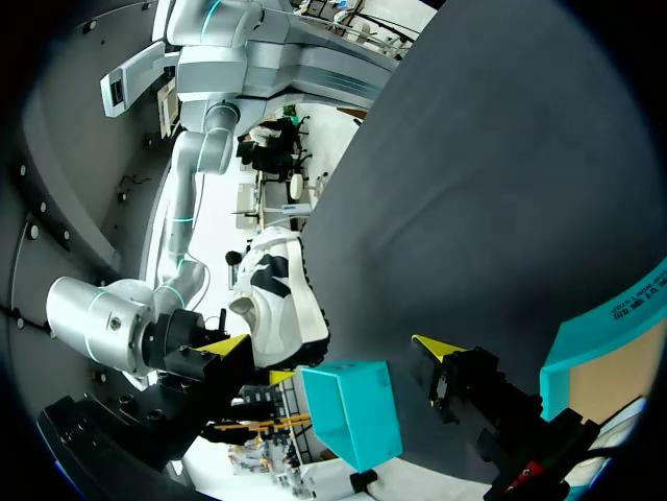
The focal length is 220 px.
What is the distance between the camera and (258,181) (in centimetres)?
363.4

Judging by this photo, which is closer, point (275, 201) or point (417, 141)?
point (417, 141)

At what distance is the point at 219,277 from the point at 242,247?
642 mm

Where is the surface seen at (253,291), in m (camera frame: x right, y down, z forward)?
(-0.105, 0.048, 0.281)

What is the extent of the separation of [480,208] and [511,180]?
0.07 metres

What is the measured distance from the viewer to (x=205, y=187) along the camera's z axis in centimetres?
364.7

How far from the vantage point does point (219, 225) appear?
345.9 cm

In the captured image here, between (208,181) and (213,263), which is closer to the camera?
(213,263)

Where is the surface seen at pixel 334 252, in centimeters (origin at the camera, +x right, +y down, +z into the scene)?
(0.9, -1.4, 79.8)

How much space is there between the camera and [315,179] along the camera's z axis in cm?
320.5

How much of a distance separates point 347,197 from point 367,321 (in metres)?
0.39

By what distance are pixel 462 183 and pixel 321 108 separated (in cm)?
350.7

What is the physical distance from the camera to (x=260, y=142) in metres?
3.13

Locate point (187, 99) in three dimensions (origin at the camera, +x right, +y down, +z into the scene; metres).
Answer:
(-0.494, -0.534, 0.485)

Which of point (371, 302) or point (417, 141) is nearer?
point (417, 141)

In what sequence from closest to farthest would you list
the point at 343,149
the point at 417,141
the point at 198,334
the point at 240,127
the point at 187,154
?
the point at 198,334 < the point at 417,141 < the point at 187,154 < the point at 240,127 < the point at 343,149

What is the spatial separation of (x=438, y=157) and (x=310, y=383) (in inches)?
32.46

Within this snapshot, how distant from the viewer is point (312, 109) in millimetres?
3390

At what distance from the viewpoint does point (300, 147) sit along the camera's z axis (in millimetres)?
3847

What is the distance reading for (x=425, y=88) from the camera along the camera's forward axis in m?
0.35

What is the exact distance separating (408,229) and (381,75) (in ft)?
2.39

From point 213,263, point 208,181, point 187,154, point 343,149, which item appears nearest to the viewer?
point 187,154

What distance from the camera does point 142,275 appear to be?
224.5 centimetres
